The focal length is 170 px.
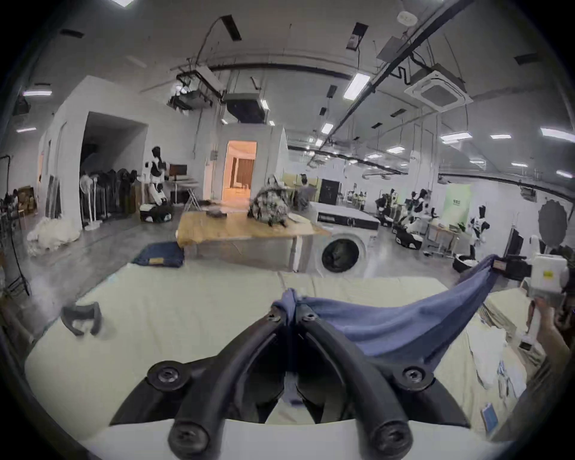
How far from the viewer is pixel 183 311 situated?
0.485 meters

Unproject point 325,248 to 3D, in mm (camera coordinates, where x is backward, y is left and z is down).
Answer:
(-1443, -324, 156)

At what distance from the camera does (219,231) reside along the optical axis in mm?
896

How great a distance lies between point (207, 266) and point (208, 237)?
15.1 cm

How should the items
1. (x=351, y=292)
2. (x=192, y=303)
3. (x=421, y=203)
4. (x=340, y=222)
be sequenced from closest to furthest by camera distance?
1. (x=192, y=303)
2. (x=351, y=292)
3. (x=340, y=222)
4. (x=421, y=203)

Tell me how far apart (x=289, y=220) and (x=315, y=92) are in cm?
716.1

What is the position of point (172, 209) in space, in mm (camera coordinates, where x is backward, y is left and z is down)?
(-3092, 2451, -451)

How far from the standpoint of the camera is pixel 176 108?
384.1 centimetres

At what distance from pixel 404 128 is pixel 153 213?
8984mm

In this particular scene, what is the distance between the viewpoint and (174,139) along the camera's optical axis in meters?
4.032

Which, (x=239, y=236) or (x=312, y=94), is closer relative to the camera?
(x=239, y=236)

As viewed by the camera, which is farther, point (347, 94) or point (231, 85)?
point (231, 85)

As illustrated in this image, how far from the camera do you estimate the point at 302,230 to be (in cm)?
114.9

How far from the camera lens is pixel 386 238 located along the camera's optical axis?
436.9 centimetres

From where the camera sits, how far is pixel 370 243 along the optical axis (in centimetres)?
140.4

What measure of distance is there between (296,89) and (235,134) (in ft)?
10.584

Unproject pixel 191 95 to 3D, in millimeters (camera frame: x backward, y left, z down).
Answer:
(-3441, 2817, -3968)

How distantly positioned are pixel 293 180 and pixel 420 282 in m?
6.850

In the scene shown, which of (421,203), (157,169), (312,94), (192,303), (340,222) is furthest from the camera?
(312,94)

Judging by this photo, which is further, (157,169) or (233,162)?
(233,162)

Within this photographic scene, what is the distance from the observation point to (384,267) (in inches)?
100.64

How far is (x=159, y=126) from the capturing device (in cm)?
330.9

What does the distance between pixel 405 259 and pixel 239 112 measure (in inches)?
242.67
